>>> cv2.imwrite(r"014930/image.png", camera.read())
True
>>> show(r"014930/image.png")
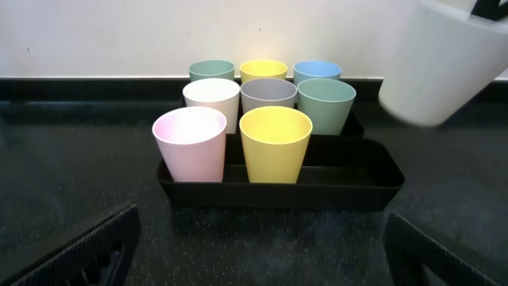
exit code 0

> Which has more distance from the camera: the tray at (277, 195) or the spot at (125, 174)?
The spot at (125, 174).
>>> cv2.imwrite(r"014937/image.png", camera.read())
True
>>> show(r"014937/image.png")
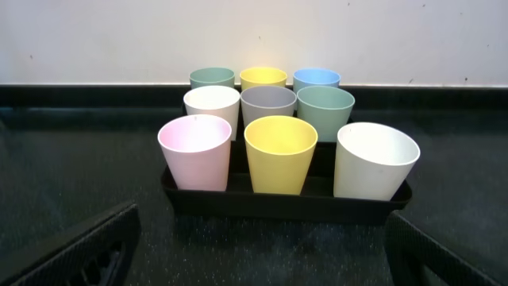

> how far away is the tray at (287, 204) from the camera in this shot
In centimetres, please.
26.9 centimetres.
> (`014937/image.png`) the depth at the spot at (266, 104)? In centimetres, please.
39.1 centimetres.
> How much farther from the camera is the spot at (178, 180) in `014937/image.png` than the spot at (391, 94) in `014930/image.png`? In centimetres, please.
7.2 centimetres.
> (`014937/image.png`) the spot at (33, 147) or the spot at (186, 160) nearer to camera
The spot at (186, 160).
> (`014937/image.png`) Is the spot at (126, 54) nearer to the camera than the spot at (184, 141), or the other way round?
The spot at (184, 141).
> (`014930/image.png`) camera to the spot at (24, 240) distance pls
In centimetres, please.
26.1 centimetres.
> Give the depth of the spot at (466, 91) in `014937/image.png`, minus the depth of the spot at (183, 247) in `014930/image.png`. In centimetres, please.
21.2 centimetres.
